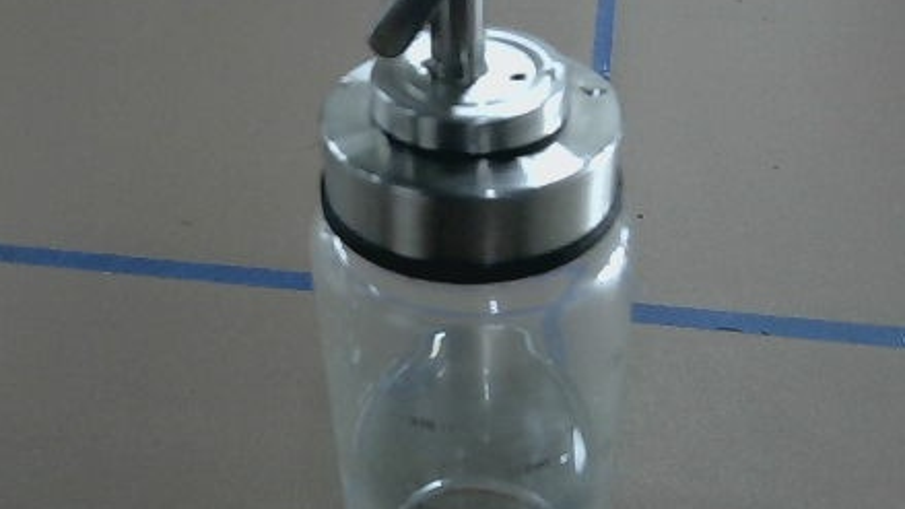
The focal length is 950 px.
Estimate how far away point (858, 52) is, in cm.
50.5
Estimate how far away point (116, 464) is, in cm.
30.5
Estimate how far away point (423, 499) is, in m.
0.179
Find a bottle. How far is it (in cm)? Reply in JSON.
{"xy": [475, 402], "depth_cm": 16.0}
